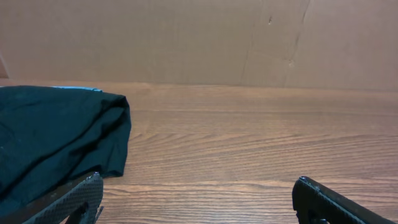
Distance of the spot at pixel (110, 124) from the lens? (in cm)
35.4 cm
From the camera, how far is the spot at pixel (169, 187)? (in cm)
29.1 cm
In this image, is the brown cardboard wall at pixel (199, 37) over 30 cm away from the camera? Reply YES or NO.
YES
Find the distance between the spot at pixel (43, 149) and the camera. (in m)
0.263 m
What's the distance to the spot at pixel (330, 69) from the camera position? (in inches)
25.7 in
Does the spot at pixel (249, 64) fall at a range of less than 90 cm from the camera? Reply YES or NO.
YES
